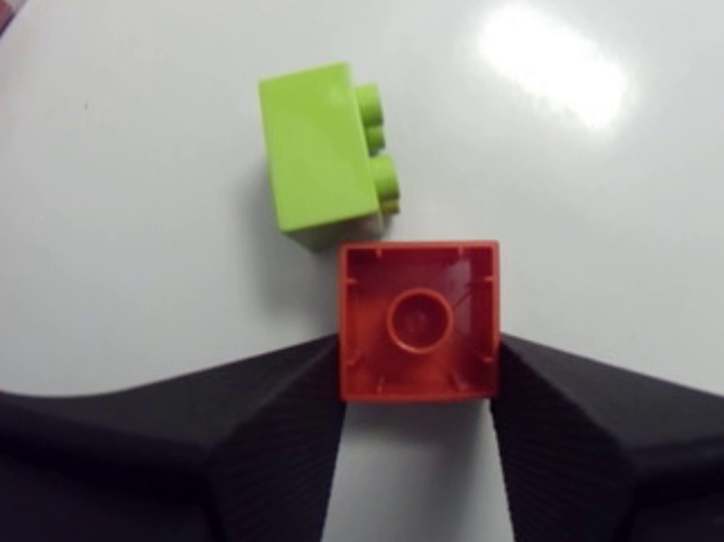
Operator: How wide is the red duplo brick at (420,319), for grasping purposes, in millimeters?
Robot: 31 mm
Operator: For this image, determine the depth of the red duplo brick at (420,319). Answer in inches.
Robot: 3.9 in
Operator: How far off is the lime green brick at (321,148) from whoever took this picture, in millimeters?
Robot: 94 mm
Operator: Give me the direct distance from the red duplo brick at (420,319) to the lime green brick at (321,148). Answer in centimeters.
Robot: 3.9 cm
